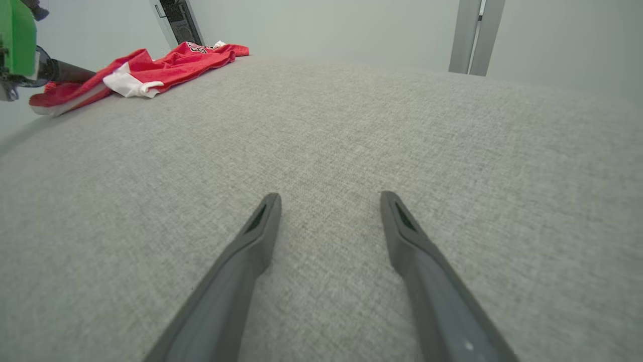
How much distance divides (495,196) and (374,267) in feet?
0.20

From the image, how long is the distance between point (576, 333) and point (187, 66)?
409mm

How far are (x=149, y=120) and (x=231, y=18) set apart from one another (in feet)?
2.79

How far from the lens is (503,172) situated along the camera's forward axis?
0.11 m

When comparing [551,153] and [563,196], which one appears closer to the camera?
[563,196]

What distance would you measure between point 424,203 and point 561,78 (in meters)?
0.53

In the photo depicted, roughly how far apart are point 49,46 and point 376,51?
84.8 cm

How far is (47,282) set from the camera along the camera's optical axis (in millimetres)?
106

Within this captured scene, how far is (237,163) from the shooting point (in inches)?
5.70

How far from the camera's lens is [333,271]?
0.289ft

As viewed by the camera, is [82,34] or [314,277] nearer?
[314,277]

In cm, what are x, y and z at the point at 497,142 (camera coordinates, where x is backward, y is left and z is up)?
(-12.8, -9.2, 2.0)

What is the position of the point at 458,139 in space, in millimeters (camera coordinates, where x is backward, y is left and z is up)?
(-135, -75, 22)

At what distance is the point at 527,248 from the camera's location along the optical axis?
0.274ft

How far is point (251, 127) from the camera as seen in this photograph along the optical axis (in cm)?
17.7

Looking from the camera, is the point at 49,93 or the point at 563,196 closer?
the point at 563,196

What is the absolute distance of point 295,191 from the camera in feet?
0.39

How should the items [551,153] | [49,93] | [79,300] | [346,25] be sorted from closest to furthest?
[79,300], [551,153], [49,93], [346,25]

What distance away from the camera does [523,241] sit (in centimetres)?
8.6

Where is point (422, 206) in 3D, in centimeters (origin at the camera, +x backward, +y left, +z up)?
(-10.3, -4.2, -1.1)

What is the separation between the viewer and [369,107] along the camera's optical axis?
0.577 ft

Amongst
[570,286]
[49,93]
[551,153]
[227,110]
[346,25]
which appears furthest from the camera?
[346,25]

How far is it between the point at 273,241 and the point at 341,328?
0.125 ft
